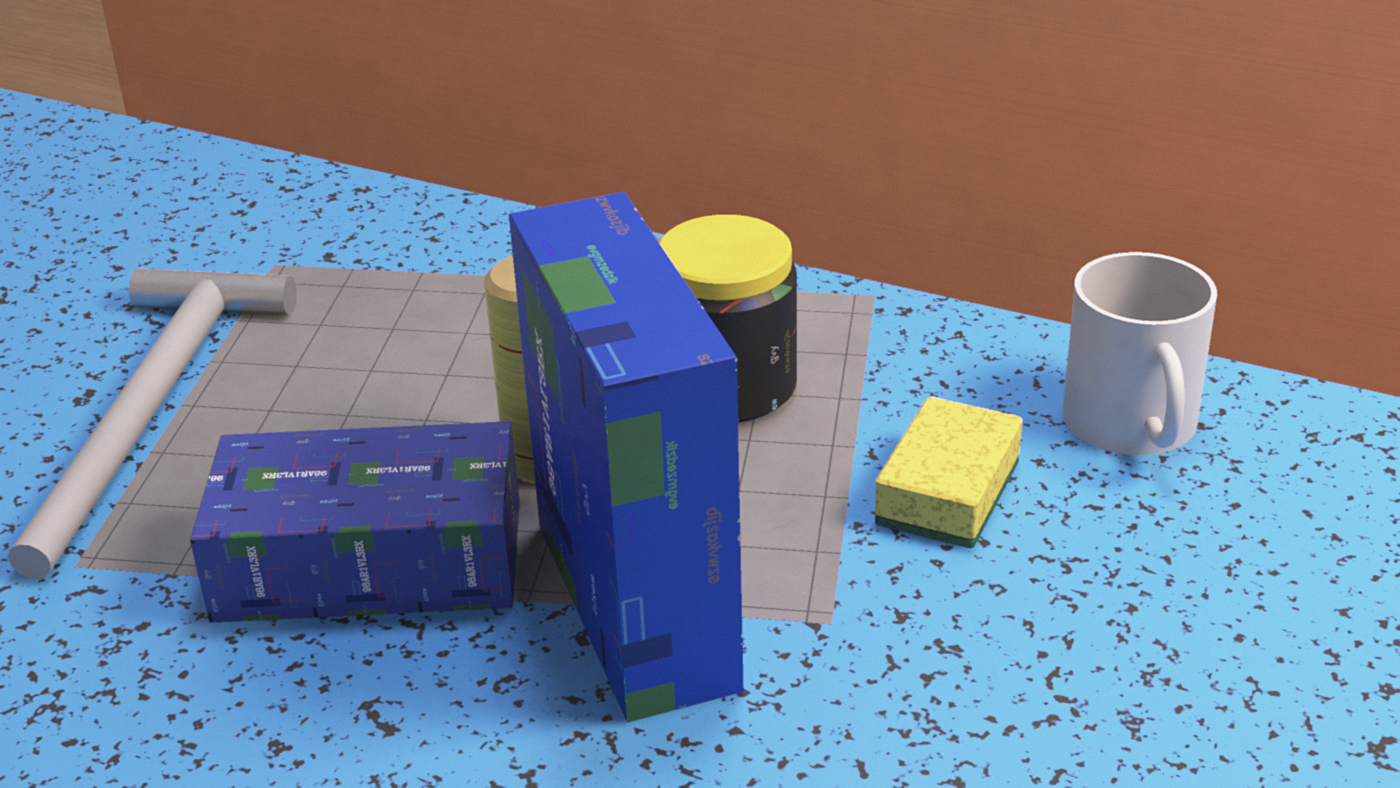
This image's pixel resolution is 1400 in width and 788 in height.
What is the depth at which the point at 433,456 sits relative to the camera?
1.029 m

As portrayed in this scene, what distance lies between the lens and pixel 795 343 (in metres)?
1.149

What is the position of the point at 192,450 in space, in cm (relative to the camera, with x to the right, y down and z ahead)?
(-31.3, 3.5, 114.2)

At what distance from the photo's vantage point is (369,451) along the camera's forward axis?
1035 millimetres

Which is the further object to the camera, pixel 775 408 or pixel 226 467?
pixel 775 408

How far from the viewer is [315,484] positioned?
3.316ft

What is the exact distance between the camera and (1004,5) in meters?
1.440

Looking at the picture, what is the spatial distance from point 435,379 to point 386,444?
0.164m

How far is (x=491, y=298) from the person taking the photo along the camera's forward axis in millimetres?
1036

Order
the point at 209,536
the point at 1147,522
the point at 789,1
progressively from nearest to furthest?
the point at 209,536
the point at 1147,522
the point at 789,1

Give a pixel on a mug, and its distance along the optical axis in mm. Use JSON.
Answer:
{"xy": [1136, 359], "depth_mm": 1073}

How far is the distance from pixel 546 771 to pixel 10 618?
327 mm

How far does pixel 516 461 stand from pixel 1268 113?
0.660 meters

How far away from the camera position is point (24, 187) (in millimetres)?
1439

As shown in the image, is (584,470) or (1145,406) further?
(1145,406)

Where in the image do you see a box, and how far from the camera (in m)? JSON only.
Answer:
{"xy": [359, 522], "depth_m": 0.982}

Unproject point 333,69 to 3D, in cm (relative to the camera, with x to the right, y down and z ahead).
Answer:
(-35.4, -31.4, 179.0)

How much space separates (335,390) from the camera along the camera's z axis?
119.2 centimetres

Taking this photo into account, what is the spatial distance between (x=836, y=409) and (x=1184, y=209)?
0.452 m
